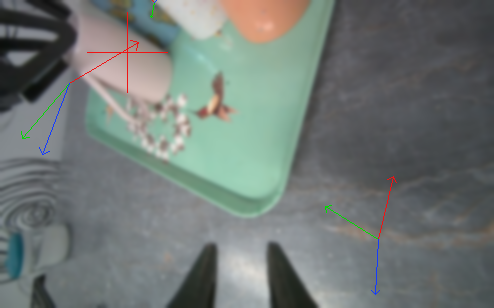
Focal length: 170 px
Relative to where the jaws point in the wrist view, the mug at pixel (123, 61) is 88 mm up.
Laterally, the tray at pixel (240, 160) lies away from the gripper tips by 3 mm left.
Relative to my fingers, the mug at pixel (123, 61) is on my left.
